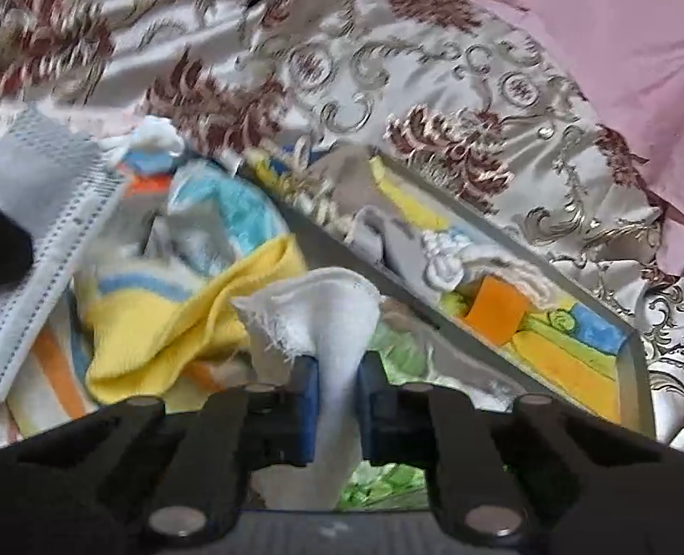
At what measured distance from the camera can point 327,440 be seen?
12.8cm

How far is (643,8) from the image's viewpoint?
89.0 centimetres

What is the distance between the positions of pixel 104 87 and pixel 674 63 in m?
1.059

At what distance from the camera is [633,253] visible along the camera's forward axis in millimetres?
655

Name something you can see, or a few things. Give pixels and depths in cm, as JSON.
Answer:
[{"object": "mask", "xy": [39, 224], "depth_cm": 14.3}, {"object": "yellow cloth", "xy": [184, 318], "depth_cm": 19.3}, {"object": "white frayed cloth", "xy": [323, 325], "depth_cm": 13.9}]

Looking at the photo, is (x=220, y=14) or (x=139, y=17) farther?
(x=220, y=14)

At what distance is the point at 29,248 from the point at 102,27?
0.342 m

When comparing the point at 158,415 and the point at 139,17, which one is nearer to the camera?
the point at 158,415

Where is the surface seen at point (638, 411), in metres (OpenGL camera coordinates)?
(0.236, -0.111, -0.377)

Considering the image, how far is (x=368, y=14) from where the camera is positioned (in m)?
0.695

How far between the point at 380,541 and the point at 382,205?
43.2 cm

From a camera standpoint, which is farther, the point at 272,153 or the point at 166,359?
the point at 272,153

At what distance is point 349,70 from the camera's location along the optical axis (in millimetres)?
636

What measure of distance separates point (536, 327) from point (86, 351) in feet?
1.274

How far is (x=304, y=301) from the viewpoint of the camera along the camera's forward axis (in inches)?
5.67

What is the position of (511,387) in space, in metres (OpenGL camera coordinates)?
(0.103, -0.068, -0.315)

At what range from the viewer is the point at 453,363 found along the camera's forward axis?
0.306 metres

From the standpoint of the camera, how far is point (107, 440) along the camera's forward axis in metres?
0.079
